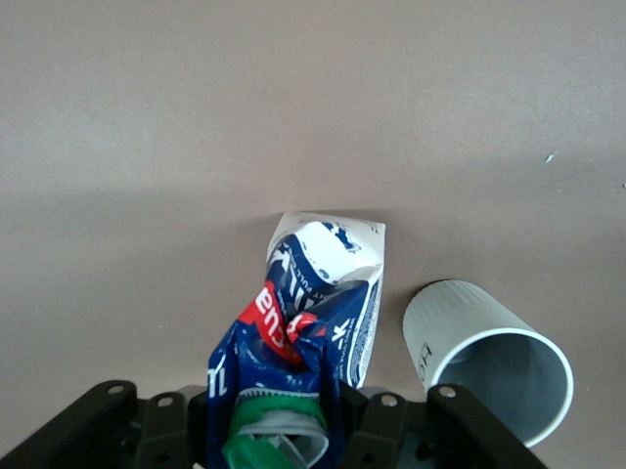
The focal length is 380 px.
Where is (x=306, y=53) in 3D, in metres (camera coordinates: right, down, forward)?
(-0.007, -0.133, 0.269)

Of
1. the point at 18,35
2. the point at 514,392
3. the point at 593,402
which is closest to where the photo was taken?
the point at 514,392

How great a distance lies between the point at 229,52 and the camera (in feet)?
0.89

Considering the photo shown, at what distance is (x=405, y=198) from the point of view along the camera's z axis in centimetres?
28.9

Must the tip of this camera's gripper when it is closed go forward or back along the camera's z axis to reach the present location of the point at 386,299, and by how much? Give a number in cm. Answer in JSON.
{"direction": "forward", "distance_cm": 14.3}

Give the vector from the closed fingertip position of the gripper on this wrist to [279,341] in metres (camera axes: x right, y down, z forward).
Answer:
(-0.002, -0.028, -0.038)

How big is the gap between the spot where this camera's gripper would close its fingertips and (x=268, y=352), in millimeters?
51

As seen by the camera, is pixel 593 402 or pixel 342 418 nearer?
pixel 342 418

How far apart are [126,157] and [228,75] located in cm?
10.1

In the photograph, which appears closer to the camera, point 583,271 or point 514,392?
point 514,392

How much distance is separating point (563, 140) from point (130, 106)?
32.2 centimetres

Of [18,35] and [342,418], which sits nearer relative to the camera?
[342,418]

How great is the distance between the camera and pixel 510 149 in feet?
0.91

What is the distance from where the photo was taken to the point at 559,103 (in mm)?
270

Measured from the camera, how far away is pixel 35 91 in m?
0.28

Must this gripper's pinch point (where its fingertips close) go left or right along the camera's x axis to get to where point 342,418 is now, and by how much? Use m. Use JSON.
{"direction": "right", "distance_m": 0.018}

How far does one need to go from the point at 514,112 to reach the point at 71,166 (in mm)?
337

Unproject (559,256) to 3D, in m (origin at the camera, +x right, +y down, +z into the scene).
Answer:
(0.191, 0.014, 0.294)

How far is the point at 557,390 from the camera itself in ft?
0.73

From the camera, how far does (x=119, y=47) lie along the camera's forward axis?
273mm

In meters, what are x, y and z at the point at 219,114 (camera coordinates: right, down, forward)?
(-0.072, -0.092, 0.281)

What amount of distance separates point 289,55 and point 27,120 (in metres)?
0.21

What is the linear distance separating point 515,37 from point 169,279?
317 mm

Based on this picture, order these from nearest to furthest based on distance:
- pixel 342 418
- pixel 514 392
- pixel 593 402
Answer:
pixel 342 418 → pixel 514 392 → pixel 593 402

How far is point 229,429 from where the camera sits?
0.310ft

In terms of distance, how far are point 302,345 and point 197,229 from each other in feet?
0.67

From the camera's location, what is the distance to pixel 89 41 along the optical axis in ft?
0.90
